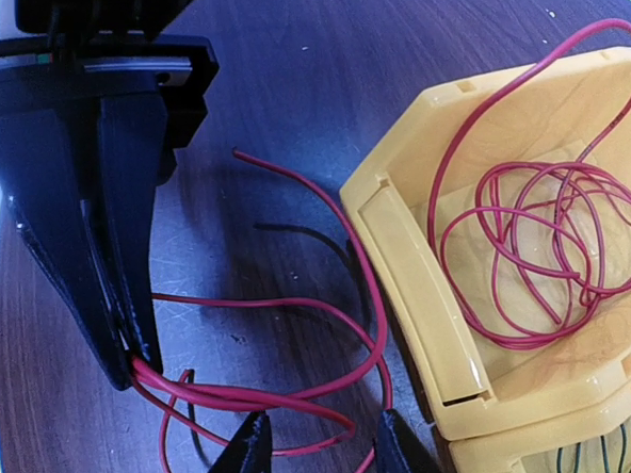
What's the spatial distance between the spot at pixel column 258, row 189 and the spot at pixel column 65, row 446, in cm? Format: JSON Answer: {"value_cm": 20.2}
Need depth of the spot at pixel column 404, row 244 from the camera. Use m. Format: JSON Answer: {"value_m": 0.140}
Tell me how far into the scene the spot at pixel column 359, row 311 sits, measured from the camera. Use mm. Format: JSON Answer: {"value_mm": 173}
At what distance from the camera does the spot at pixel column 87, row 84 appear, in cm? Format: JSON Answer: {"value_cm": 7.9}
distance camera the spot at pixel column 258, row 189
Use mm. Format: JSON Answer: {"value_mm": 205}
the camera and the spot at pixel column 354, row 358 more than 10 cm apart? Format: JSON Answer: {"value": true}
